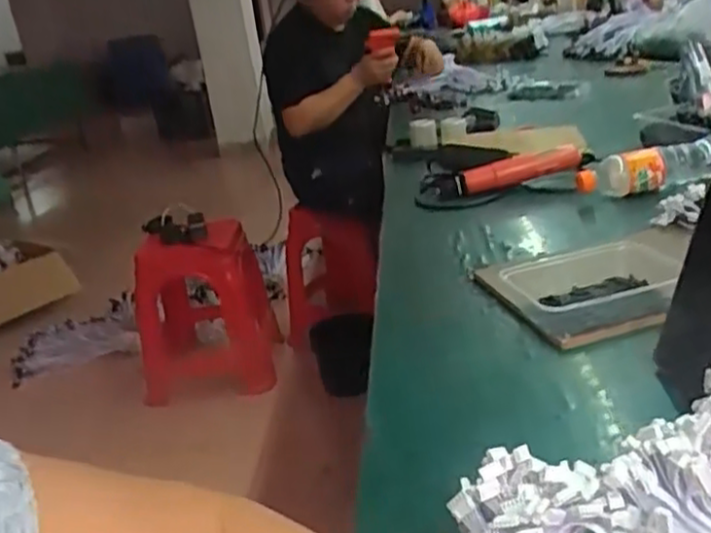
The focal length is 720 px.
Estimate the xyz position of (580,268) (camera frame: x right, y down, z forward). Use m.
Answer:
(0.239, 0.003, 0.754)

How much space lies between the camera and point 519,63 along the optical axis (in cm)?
272.1

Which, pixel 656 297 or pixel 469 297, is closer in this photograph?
pixel 656 297

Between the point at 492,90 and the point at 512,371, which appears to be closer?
the point at 512,371

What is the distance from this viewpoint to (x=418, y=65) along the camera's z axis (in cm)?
225.6

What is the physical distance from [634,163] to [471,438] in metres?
0.596

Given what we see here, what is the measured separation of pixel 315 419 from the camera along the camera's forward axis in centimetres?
214.2

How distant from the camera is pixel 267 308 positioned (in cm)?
258.1

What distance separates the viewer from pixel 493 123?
1529mm

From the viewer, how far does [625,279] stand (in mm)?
750

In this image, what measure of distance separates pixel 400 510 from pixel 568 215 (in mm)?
640

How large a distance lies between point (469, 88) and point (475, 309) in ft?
5.493

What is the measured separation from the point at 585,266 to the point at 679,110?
67.6cm

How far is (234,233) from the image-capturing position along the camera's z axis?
2.242 meters

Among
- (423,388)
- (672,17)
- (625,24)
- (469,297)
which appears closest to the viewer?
(423,388)

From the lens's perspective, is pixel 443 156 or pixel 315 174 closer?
pixel 443 156

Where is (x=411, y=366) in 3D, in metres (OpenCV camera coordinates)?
(0.052, 0.092, 0.664)

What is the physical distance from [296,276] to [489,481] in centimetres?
242.3

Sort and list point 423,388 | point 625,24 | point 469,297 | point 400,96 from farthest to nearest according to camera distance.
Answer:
1. point 400,96
2. point 625,24
3. point 469,297
4. point 423,388

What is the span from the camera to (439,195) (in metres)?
1.193

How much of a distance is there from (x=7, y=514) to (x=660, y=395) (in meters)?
0.535

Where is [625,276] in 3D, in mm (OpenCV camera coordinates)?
(287, 11, 750)

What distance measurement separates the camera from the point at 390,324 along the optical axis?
2.455 feet
